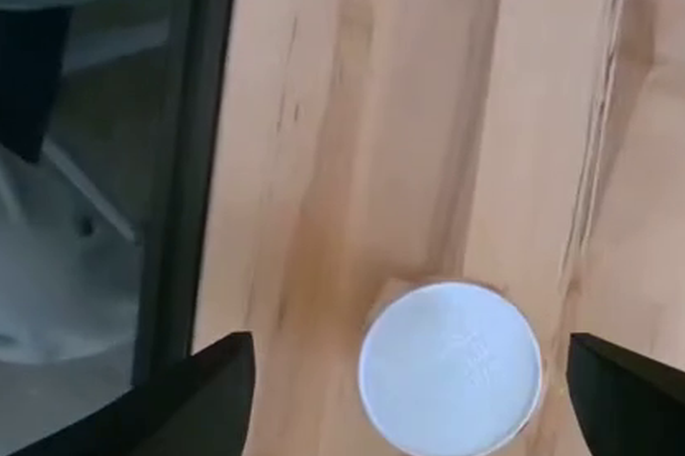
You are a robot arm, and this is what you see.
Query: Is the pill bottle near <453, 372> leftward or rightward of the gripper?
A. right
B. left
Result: A
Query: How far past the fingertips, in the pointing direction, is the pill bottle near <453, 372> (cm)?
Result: 1.9 cm
